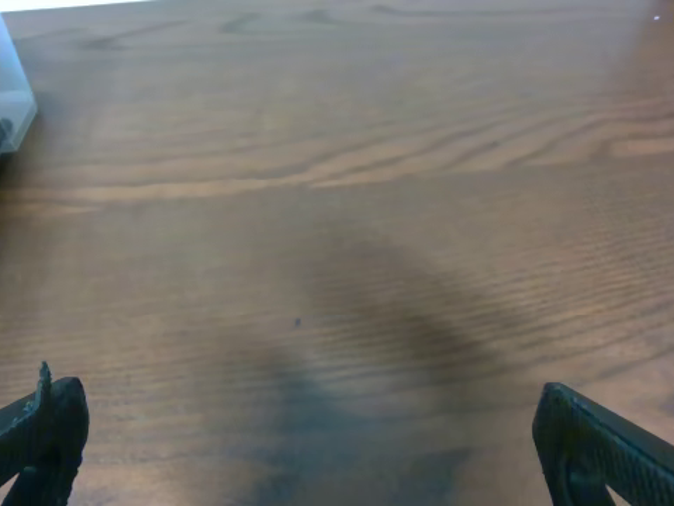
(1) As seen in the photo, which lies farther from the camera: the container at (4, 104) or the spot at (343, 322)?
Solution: the container at (4, 104)
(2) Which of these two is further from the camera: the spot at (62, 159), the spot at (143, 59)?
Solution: the spot at (143, 59)
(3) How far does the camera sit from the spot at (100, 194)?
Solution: 30.8 centimetres
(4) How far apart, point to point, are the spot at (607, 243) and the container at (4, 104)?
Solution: 43.3 centimetres
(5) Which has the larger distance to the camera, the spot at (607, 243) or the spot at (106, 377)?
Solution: the spot at (607, 243)
